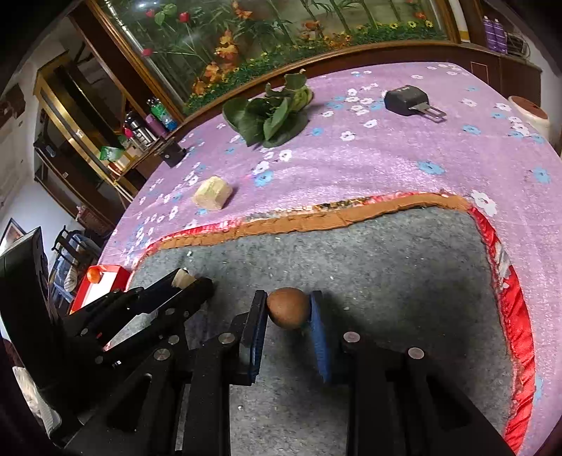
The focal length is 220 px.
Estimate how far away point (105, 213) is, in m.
2.737
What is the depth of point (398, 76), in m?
0.270
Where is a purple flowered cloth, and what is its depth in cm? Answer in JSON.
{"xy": [355, 148], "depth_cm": 20.0}
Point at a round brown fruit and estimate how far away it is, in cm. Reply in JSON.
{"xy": [289, 304], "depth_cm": 10.4}
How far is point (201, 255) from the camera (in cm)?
19.8
